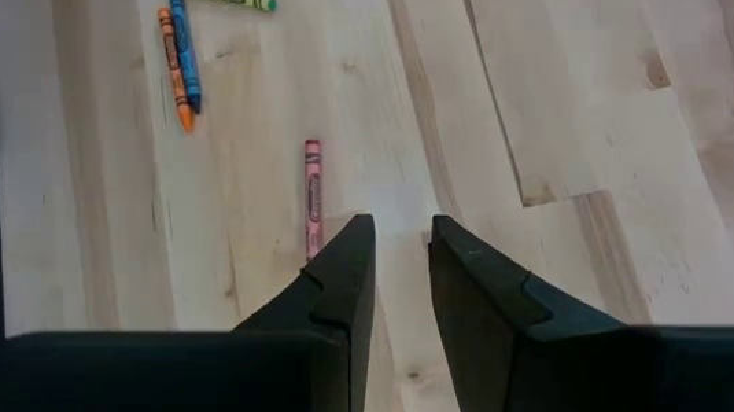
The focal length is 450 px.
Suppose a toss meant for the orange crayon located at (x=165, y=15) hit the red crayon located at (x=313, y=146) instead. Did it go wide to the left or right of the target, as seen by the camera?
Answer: right
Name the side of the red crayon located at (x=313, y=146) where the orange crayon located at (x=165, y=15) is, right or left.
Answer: left
